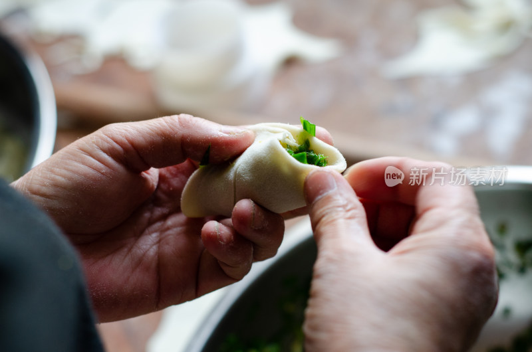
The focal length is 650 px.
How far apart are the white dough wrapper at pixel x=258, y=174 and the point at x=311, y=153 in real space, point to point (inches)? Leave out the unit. 1.0
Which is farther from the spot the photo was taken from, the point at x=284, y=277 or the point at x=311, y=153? point at x=284, y=277
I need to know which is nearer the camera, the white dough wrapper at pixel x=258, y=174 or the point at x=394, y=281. point at x=394, y=281
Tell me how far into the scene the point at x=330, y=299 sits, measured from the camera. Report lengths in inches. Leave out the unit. 9.1
